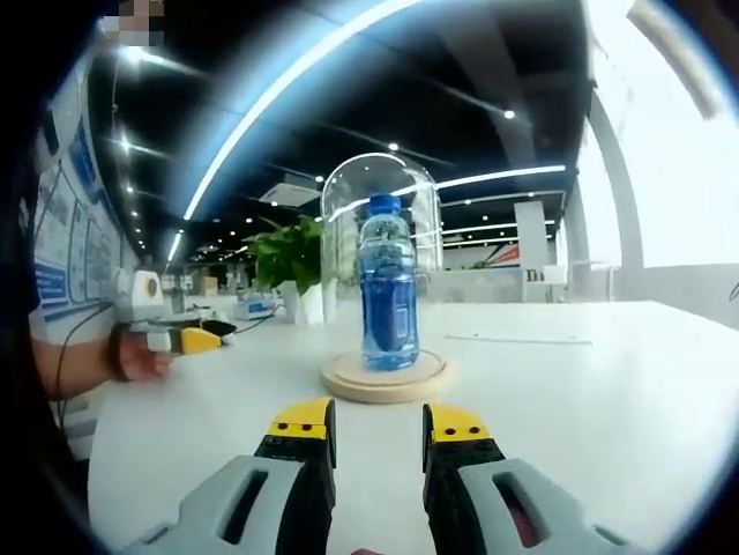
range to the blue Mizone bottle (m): 0.27
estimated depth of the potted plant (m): 0.61
